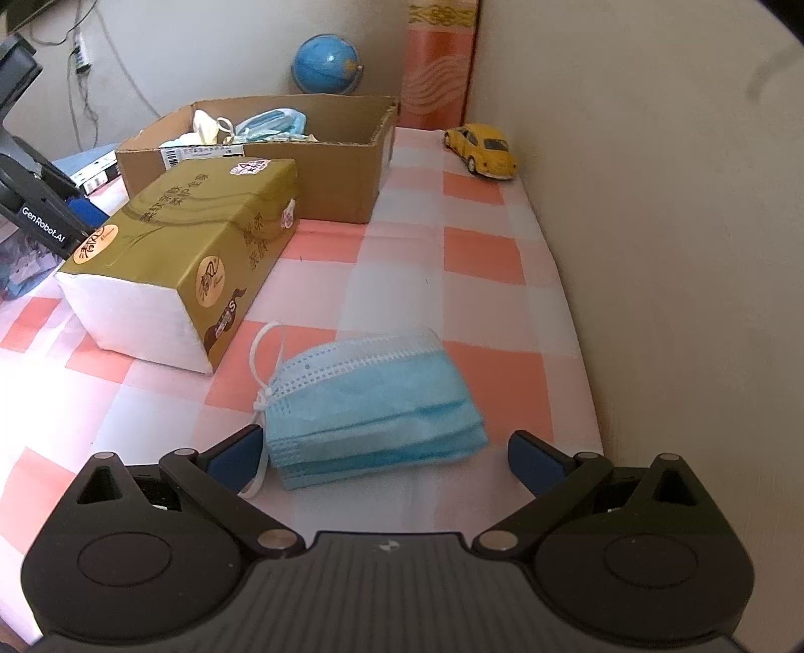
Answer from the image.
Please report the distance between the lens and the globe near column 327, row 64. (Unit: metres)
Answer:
around 0.815 metres
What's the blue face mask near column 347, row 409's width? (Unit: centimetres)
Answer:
around 5.2 centimetres
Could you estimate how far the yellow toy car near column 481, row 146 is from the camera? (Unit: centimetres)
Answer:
around 32.7 centimetres
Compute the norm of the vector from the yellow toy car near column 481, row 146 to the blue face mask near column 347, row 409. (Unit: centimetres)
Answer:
around 31.4 centimetres
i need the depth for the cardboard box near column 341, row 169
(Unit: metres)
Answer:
around 0.229 metres
